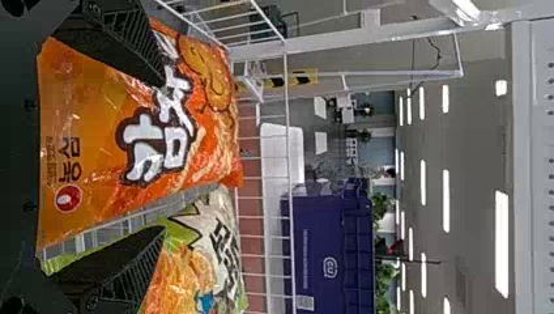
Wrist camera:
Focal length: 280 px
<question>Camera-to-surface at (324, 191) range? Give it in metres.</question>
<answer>1.03 meters</answer>
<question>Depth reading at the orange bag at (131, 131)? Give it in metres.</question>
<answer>0.18 meters</answer>
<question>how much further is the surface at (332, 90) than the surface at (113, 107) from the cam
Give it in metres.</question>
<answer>2.05 meters</answer>
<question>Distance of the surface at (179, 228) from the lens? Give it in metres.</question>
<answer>0.26 meters</answer>
